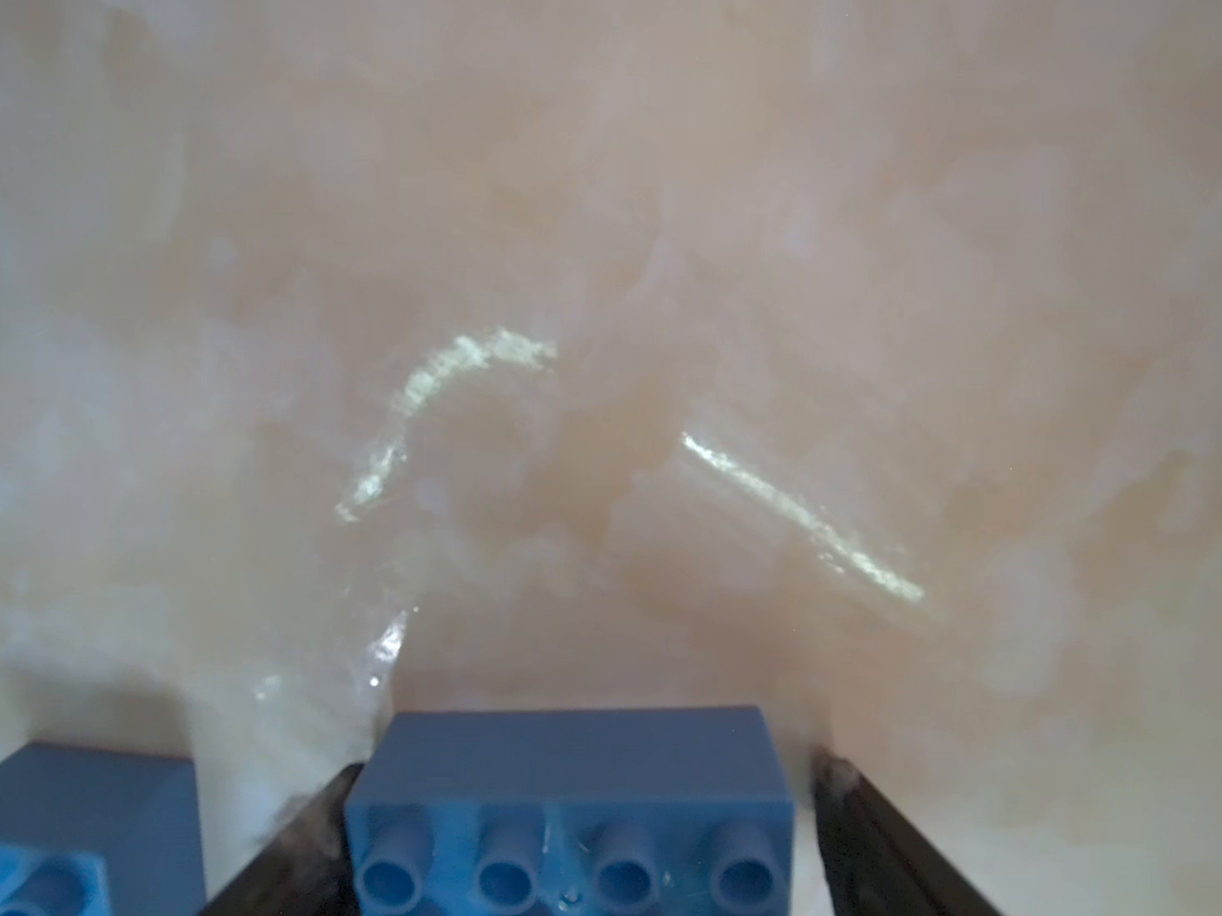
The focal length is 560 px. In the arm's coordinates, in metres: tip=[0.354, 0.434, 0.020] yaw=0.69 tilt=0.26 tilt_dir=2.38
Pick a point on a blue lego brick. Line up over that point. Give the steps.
Blue lego brick: at (571, 826)
Spot straight below the gripper: (585, 807)
Offset right in the picture ≈ -0.002 m
Offset up in the picture ≈ 0.010 m (measured parallel to the ground, though from here the point appears below the landing spot)
Picture right, in the arm's axes = (cos(yaw), sin(yaw)) = (cos(0.69), sin(0.69)) = (0.771, 0.637)
Picture up, in the arm's axes = (-sin(yaw), cos(yaw)) = (-0.637, 0.771)
Move = offset right × picture right + offset up × picture up = -0.002 × (0.771, 0.637) + 0.010 × (-0.637, 0.771) = (-0.008, 0.006) m
Goal = tip + move = (0.354, 0.434) + (-0.008, 0.006) = (0.346, 0.440) m
Length of the move = √((-0.008)² + 0.006²) = 0.010 m
Lined up to begin with (within 0.02 m)? 0.010 < 0.02, so yes
